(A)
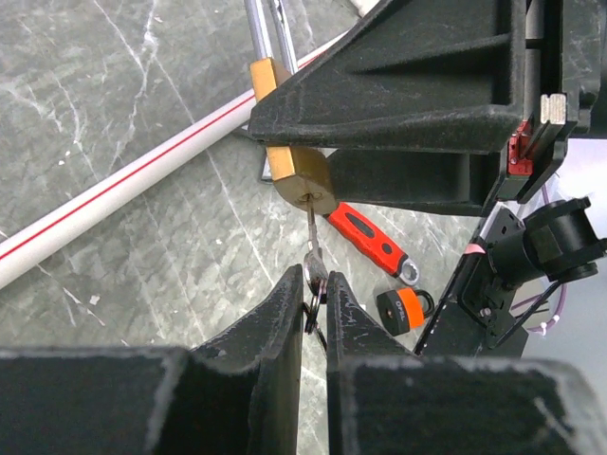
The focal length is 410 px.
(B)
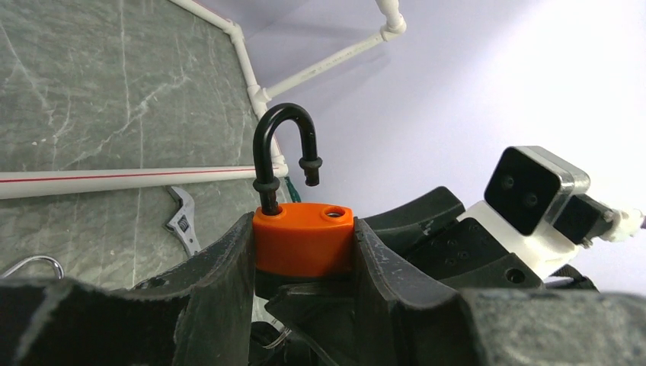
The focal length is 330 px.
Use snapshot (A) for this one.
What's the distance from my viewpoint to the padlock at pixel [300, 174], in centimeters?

13.5

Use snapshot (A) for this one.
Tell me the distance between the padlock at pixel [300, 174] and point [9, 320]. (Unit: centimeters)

27.4

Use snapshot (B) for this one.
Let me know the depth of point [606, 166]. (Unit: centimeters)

64.6

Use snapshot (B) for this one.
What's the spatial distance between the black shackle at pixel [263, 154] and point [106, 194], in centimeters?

37.6

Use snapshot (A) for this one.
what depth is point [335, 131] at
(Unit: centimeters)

12.3

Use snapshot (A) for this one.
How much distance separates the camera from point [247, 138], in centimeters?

44.7

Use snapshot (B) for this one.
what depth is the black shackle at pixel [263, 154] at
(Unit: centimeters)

12.3

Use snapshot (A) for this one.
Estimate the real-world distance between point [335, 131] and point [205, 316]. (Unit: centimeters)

27.1

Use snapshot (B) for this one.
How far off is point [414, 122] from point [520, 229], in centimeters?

61.4

